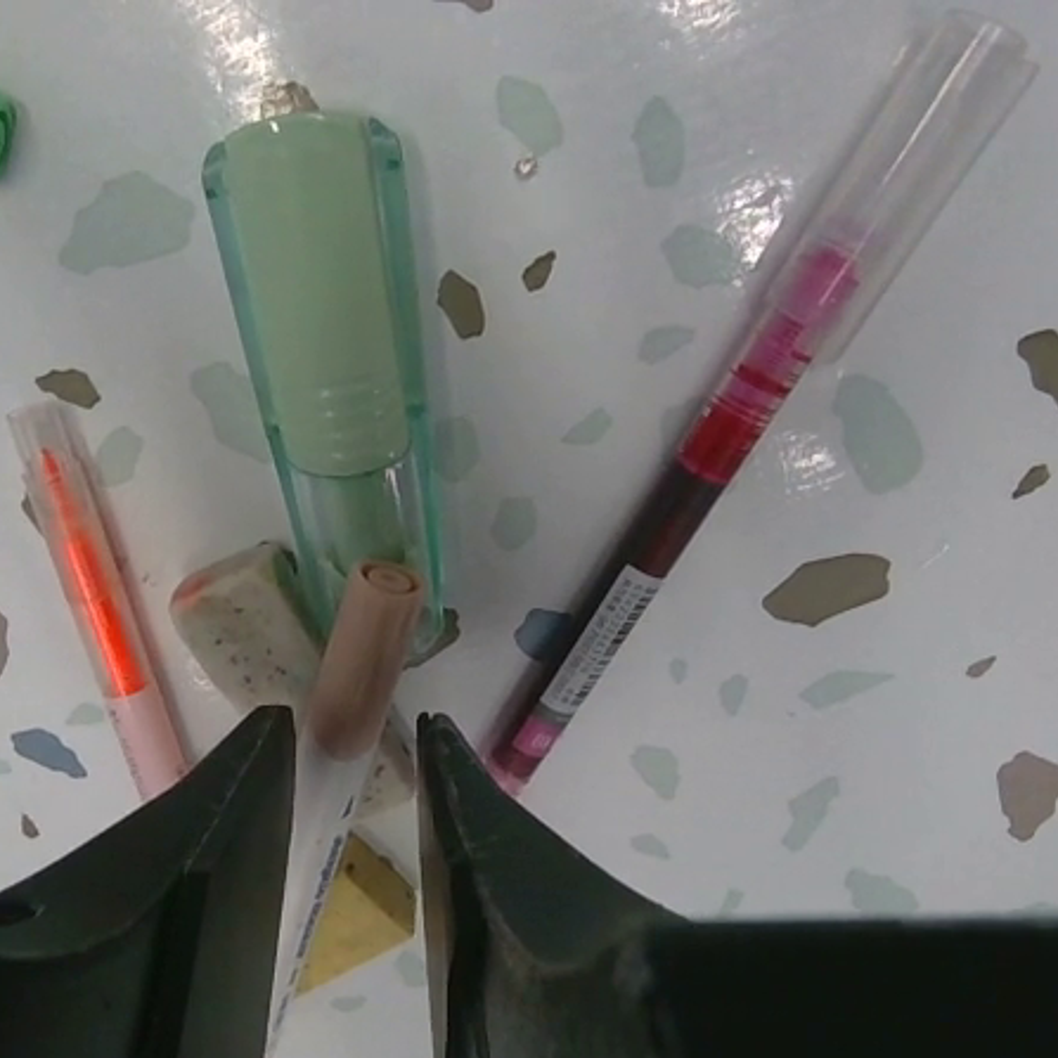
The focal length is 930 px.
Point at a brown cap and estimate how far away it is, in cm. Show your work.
Pixel: (363, 635)
Opposite edges: (331, 756), (395, 563)
Size in pixels = sqrt((395 - 331)**2 + (756 - 563)**2) = 203 px
Real size ~ 3.3 cm
Depth = focal length * real size / size in pixels = 930 * 3.3 / 203 = 15.1 cm
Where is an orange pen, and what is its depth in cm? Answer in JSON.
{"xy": [88, 604], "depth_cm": 16.0}
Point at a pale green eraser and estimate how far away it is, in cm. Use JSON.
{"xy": [323, 332], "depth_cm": 12.8}
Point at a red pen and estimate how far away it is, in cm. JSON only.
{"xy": [708, 474], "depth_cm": 13.9}
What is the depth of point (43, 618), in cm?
17.0
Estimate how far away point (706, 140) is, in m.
0.127
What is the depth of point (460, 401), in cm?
14.6
